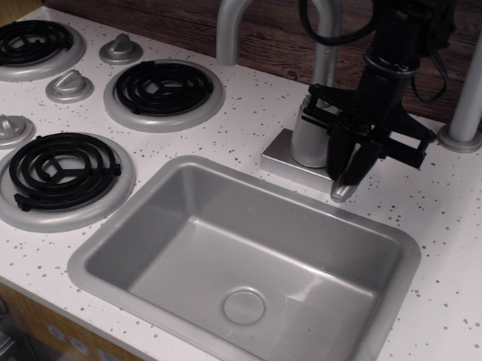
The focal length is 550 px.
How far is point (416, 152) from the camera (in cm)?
41.9
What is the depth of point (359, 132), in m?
0.429
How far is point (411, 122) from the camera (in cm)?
41.5
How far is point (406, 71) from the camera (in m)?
0.375
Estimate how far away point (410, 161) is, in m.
0.423
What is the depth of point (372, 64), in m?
0.378
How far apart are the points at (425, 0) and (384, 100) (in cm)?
7.2
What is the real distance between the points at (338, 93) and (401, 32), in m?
0.077
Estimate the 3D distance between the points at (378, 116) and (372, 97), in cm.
1.6
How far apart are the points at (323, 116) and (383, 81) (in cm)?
6.1
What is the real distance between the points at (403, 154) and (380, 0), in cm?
11.6
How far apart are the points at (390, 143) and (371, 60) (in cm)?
7.2
